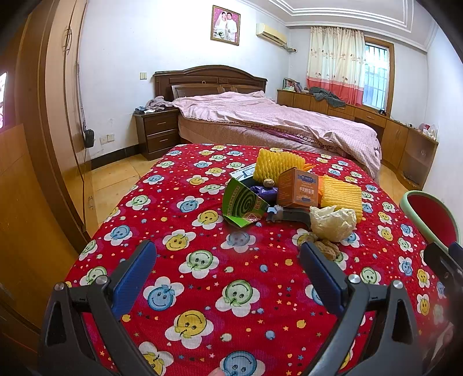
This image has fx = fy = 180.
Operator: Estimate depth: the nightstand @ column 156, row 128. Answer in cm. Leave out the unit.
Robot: 165.7
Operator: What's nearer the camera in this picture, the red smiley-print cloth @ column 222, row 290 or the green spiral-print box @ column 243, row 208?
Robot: red smiley-print cloth
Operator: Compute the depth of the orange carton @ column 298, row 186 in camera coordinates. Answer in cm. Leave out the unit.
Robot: 21.8
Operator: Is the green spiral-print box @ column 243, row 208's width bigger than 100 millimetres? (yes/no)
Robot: No
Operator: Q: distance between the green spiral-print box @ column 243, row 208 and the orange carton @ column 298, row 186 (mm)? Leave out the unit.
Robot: 80
